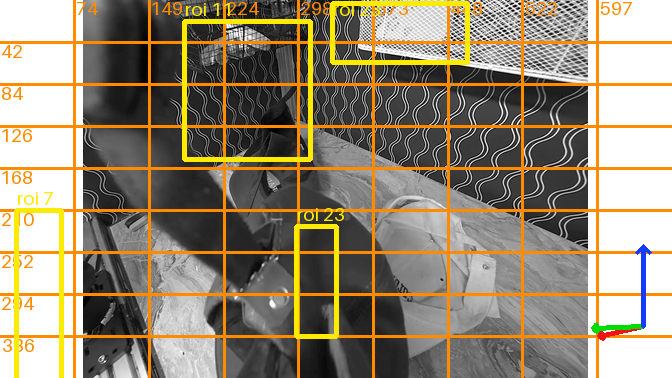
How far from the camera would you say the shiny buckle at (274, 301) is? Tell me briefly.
74 millimeters, roughly.

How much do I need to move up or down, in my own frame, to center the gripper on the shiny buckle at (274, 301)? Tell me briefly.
Around 25 millimeters up, I think.

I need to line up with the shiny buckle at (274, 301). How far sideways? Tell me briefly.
Estimate: 11 millimeters to the left.

